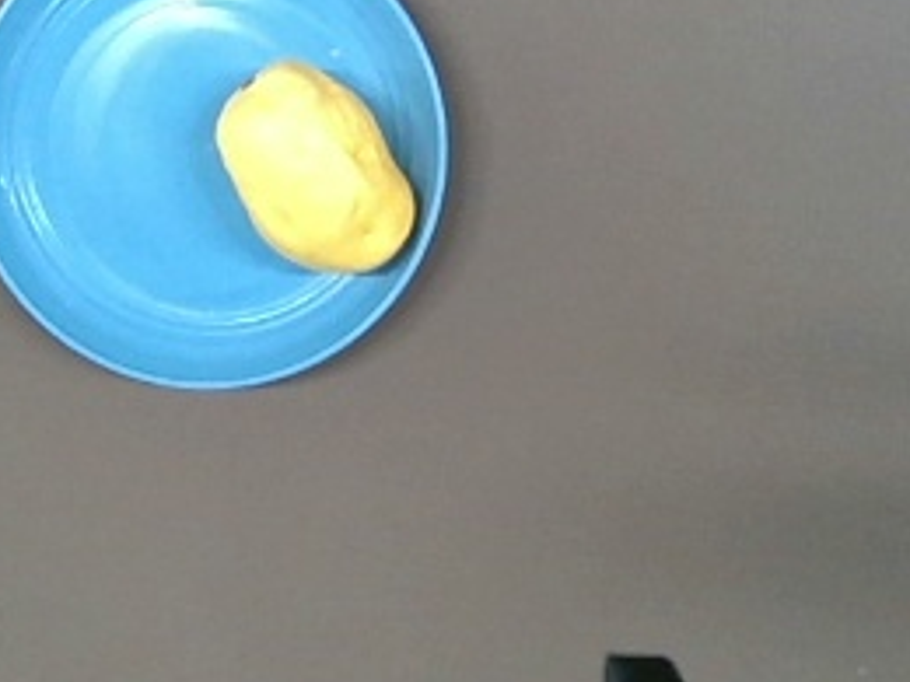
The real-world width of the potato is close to 61 millimeters.
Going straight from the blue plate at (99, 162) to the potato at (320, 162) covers 104 millimeters.
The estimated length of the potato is 88 millimeters.
